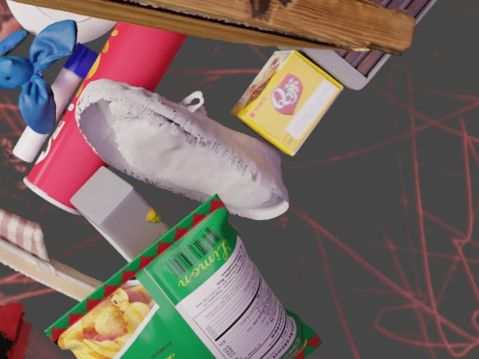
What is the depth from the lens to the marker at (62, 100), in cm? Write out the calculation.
Opposite edges: (89, 48), (20, 160)
True span across the view ≈ 13.6 cm
Span in pixels = √((89 - 20)² + (160 - 48)²) = 132 px
Focal length ≈ 890 px
Depth = focal length · true span / span in pixels = 890 · 13.6 / 132 = 91.7 cm
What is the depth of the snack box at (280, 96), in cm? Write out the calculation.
Opposite edges: (313, 62), (259, 135)
True span across the view ≈ 9.0 cm
Span in pixels = √((313 - 259)² + (135 - 62)²) = 91 px
Depth = focal length · true span / span in pixels = 890 · 9.0 / 91 = 88.0 cm
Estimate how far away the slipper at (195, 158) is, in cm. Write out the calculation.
Opposite edges: (74, 110), (287, 188)
True span across the view ≈ 22.1 cm
Span in pixels = √((287 - 74)² + (188 - 110)²) = 227 px
Depth = focal length · true span / span in pixels = 890 · 22.1 / 227 = 86.6 cm
